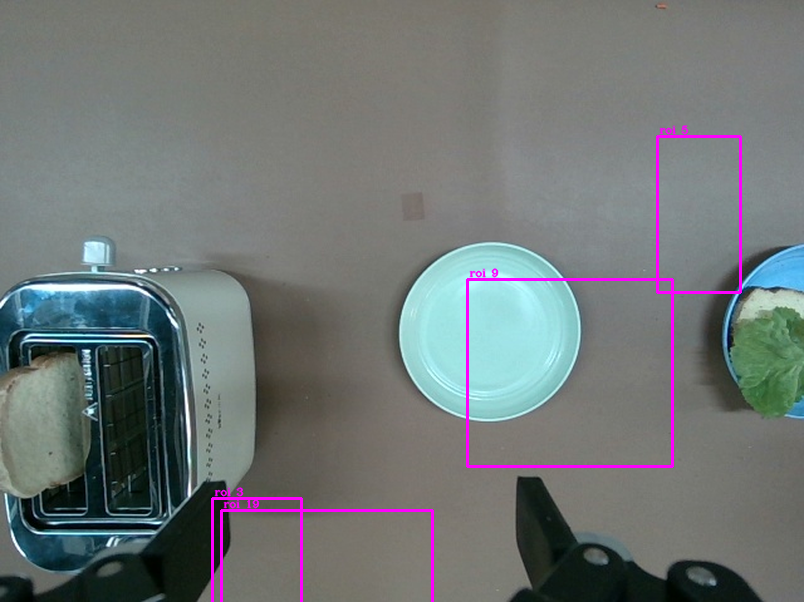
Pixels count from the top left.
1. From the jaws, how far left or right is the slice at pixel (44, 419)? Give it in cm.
26.6 cm to the left
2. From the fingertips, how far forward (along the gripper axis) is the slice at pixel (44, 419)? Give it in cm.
20.1 cm
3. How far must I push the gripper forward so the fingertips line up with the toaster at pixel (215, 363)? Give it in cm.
26.9 cm
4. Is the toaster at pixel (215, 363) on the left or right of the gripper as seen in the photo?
left
